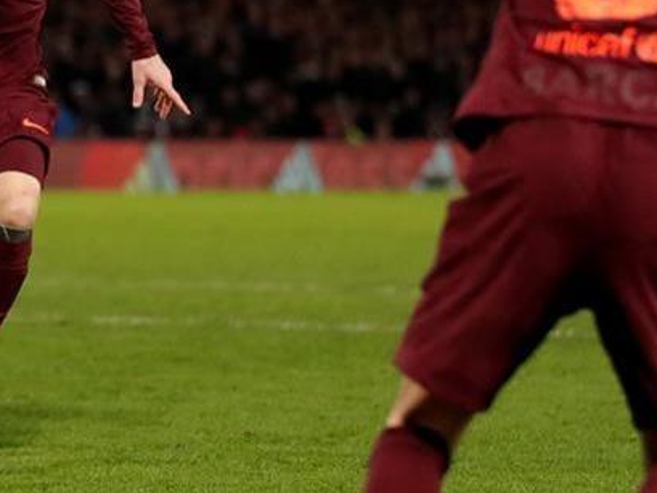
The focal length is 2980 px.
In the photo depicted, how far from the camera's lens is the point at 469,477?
9.28 metres

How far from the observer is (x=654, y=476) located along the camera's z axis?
590cm

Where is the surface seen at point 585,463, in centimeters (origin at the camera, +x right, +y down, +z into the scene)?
(83, 70, 966)

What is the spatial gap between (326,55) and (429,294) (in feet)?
127

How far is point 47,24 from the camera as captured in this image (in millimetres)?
42121

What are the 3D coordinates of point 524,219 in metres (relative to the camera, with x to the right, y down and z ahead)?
(0.37, -0.05, 5.61)

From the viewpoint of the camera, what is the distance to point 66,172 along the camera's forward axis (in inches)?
1526

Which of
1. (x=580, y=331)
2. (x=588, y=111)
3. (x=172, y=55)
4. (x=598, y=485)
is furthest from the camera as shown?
(x=172, y=55)

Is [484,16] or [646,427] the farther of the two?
[484,16]

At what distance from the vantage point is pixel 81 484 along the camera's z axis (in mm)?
9123

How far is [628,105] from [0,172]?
4.87m

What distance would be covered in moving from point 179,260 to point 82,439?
11.7 m

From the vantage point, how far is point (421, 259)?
73.6 feet

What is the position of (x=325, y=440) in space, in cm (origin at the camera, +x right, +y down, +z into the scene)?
(-1, 68, 1038)

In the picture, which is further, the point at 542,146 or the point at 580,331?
the point at 580,331

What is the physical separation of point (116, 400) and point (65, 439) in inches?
57.6

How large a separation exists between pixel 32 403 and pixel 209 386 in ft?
3.29

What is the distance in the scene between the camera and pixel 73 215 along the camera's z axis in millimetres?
29991

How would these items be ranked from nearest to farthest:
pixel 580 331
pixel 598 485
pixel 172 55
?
pixel 598 485, pixel 580 331, pixel 172 55

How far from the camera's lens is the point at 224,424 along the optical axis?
1098 centimetres

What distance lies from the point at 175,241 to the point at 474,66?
774 inches

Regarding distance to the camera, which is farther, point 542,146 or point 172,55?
point 172,55

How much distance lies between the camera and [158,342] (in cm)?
1494
